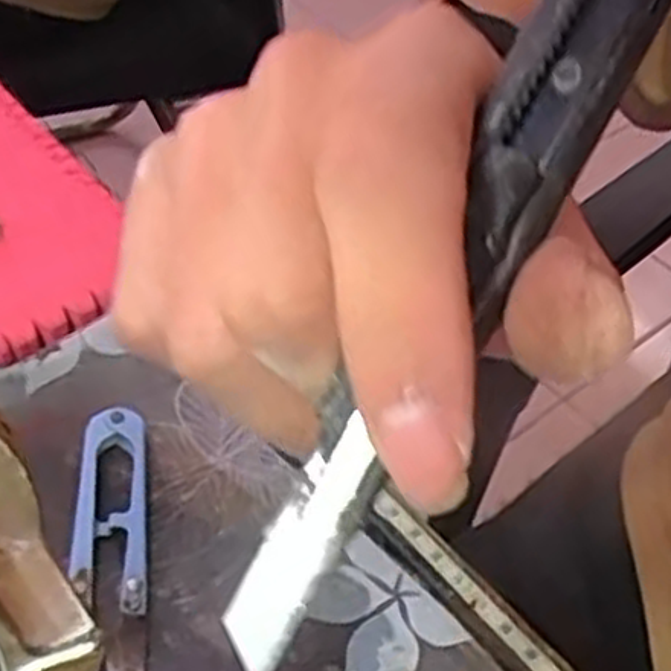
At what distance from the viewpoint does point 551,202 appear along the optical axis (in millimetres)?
148

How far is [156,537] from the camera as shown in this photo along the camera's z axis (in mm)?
326

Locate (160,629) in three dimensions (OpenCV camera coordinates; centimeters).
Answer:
(-5.0, 8.4, 30.7)

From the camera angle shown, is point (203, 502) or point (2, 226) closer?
point (203, 502)

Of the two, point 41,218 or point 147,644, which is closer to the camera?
point 147,644

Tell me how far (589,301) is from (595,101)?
36mm

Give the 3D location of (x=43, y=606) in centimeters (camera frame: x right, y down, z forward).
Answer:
(-4.4, 4.1, 16.0)

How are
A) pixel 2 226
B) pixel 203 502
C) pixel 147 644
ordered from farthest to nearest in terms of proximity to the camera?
pixel 2 226 → pixel 203 502 → pixel 147 644

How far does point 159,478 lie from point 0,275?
0.098 metres

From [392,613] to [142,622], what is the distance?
7.3cm

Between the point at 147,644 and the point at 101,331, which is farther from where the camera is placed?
the point at 101,331

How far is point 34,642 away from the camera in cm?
15.3

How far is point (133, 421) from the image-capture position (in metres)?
0.344

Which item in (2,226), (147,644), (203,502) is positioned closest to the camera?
(147,644)

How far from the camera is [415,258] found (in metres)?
0.133

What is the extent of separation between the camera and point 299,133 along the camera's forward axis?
160 mm

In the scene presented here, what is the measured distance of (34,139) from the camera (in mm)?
428

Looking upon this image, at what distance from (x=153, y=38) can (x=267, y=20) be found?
0.144 metres

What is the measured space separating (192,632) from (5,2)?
621mm

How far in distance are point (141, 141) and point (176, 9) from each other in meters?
0.552

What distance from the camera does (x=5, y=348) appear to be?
0.356 meters

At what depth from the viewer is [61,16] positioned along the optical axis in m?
0.834

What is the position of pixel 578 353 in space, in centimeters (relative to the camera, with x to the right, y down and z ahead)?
(3.1, 0.2, 13.2)
